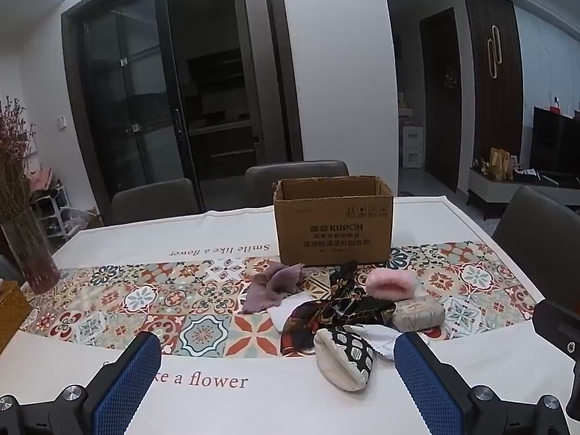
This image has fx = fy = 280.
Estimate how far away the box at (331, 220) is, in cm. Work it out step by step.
True span ≈ 22.8 cm
Opposite edges: (275, 223), (392, 218)
Apparent span = √((392 - 275)² + (223 - 218)²) = 117 px
Distance from the camera = focal length × true span / apparent span = 280 × 22.8 / 117 = 54.6 cm
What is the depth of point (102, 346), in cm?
44.9
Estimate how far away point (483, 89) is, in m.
1.764
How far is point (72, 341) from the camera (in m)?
0.460
